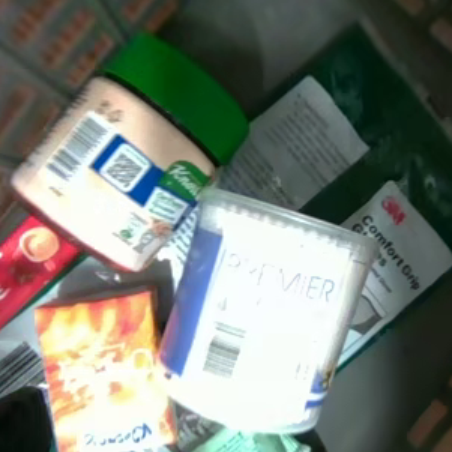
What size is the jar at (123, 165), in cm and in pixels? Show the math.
Real size ≈ 8.2 cm
Opposite edges: (66, 236), (200, 70)
Size in the image = √((200 - 66)² + (236 - 70)²) = 213 px
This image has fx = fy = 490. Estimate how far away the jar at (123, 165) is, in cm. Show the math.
Distance = focal length × real size / size in the image = 490 × 8.2 / 213 = 18.9 cm
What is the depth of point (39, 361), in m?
0.240
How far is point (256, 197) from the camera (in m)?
0.249
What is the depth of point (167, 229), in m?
0.204
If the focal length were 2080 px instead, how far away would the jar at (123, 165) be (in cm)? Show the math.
Distance = focal length × real size / size in the image = 2080 × 8.2 / 213 = 80.1 cm
